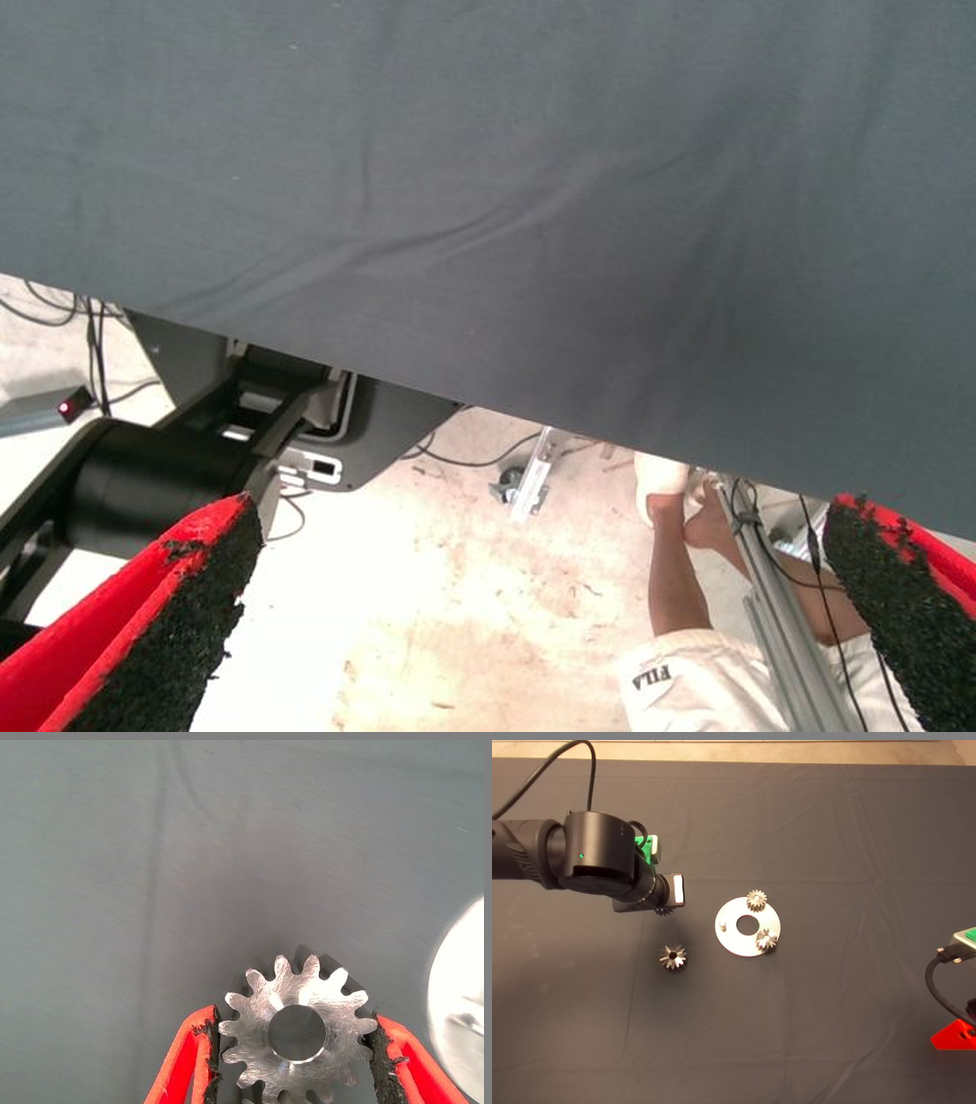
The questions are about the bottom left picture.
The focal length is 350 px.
depth of the smaller gear @ x=296, y=1031 = 3.4 inches
lens-to-surface at x=62, y=1006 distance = 7.5 inches
depth of the surface at x=80, y=1095 = 7.5 inches
estimated depth of the surface at x=114, y=950 = 7.4 inches
depth of the surface at x=13, y=994 = 7.4 inches
the surface at x=97, y=916 camera distance = 7.4 inches
3D distance between the surface at x=62, y=1006 and the smaller gear @ x=296, y=1031 = 6.0 inches
